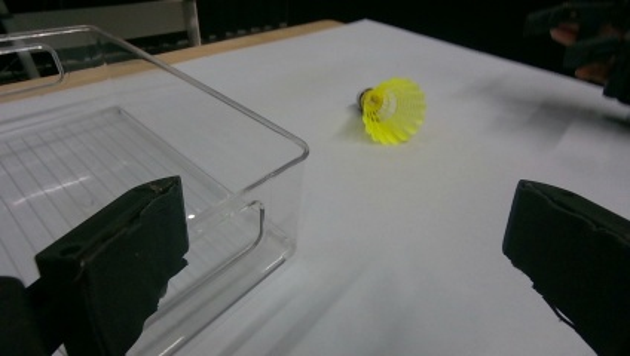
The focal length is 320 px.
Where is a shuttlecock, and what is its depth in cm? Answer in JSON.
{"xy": [393, 106], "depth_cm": 32.3}
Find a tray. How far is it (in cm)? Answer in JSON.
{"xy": [115, 123], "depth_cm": 29.8}
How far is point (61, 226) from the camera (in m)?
0.206
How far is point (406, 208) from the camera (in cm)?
25.1
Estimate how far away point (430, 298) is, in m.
0.193
